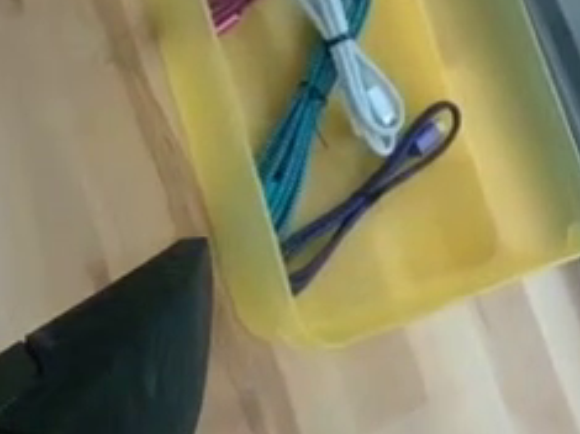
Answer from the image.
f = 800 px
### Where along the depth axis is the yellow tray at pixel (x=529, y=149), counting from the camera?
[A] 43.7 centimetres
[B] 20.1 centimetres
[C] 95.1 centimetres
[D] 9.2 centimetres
[A]

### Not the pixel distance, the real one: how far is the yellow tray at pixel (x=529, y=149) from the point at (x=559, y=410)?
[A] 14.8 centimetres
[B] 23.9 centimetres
[A]

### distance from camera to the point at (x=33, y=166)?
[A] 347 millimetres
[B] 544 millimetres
[A]

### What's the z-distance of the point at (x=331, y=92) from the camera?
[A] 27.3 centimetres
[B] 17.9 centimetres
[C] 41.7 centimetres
[C]

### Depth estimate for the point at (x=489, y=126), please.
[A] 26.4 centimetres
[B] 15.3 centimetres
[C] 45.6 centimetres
[C]

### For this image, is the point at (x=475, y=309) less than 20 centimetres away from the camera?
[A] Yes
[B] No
[B]

